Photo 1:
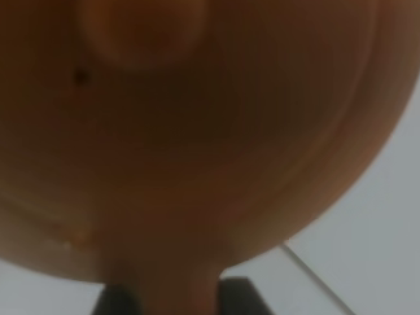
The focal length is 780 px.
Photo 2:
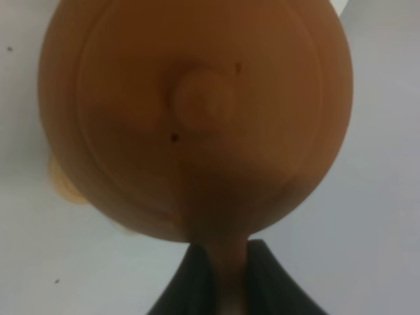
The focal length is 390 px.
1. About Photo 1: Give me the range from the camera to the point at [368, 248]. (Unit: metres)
Around 0.345 m.
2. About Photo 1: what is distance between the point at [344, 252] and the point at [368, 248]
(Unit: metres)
Around 0.011 m.
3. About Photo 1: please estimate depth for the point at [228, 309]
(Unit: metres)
Around 0.105 m.
